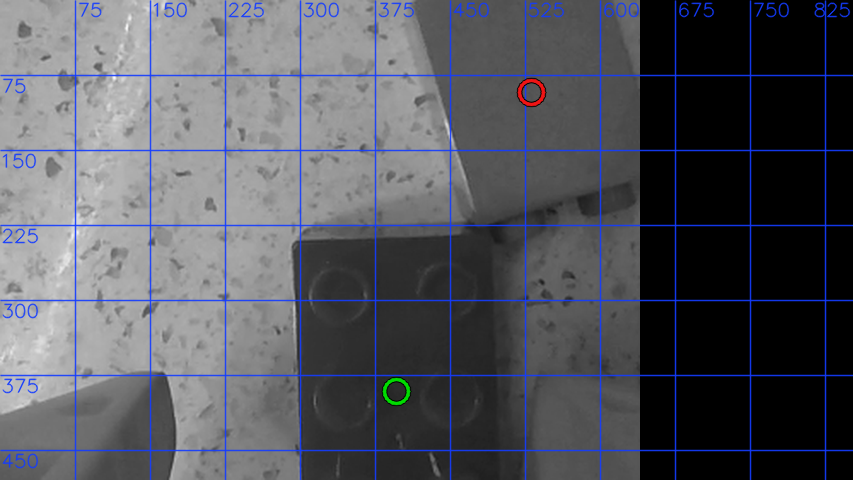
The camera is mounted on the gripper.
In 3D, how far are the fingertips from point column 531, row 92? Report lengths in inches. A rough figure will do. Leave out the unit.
2
